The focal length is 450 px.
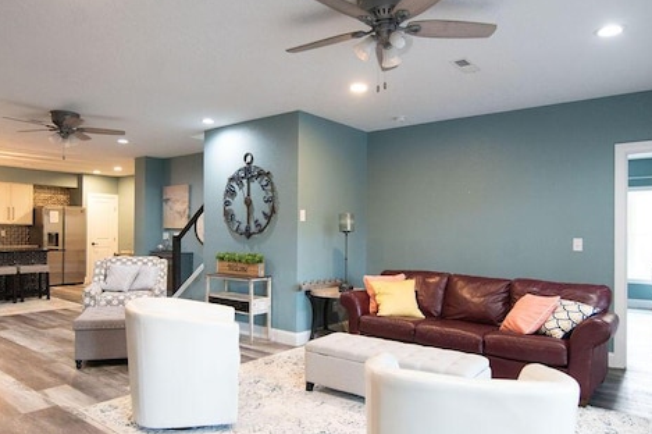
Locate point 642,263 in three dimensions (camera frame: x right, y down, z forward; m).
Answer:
(5.61, 0.84, 8.21)

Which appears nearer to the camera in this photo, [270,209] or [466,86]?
[466,86]

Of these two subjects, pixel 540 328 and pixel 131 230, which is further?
pixel 131 230

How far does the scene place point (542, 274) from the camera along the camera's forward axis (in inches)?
195

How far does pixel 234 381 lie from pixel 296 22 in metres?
2.37

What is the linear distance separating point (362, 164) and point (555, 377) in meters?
4.83

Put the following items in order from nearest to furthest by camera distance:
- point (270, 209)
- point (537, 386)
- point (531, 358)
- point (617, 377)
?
point (537, 386), point (531, 358), point (617, 377), point (270, 209)

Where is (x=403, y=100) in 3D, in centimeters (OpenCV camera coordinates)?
(81, -121, 479)

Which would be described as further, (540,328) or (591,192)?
(591,192)

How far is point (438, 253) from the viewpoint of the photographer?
5.63 meters

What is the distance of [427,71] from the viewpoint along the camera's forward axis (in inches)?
154

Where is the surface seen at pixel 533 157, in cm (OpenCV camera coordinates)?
(226, -64, 505)

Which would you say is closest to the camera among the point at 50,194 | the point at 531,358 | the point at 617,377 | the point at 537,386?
the point at 537,386

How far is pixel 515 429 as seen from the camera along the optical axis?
1.41 m

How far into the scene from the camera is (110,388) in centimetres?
349

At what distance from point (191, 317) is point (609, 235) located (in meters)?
4.13

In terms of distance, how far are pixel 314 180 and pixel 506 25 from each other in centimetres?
276

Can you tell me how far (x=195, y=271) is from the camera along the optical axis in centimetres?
674

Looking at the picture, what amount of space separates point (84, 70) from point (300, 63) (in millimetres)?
1889

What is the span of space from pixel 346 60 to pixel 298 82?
0.68 meters

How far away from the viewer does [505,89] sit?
444 centimetres

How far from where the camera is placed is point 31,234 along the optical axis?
9.80 meters

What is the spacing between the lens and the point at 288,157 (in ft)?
17.1
